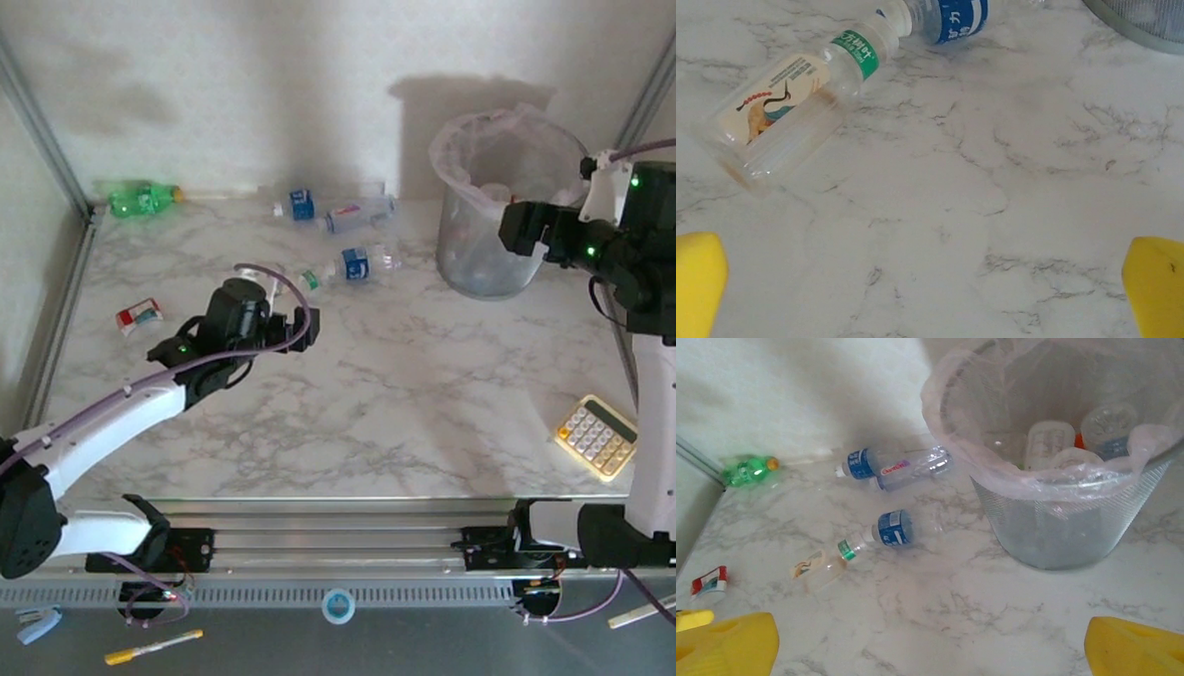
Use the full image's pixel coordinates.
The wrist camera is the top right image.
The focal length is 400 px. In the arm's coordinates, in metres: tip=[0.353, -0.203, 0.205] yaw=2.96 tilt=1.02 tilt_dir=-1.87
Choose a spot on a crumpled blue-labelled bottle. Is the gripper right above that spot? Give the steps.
Crumpled blue-labelled bottle: at (953, 2)
Spot straight below the gripper: (867, 311)
Error right in the image: about 0.046 m
Error up in the image: about 0.229 m
Image right, in the arm's axes = (cos(yaw), sin(yaw)) = (cos(2.96), sin(2.96)) = (-0.984, 0.181)
Image up, in the arm's axes = (-sin(yaw), cos(yaw)) = (-0.181, -0.984)
Move = error right * image right + error up * image up = 0.046 * (-0.984, 0.181) + 0.229 * (-0.181, -0.984) = (-0.087, -0.217) m
Target = tip + move = (0.353, -0.203) + (-0.087, -0.217) = (0.266, -0.420) m
Length of the move = sqrt((-0.087)^2 + (-0.217)^2) = 0.234 m
Lined up (within 0.02 m)? 0.234 >= 0.02, so no
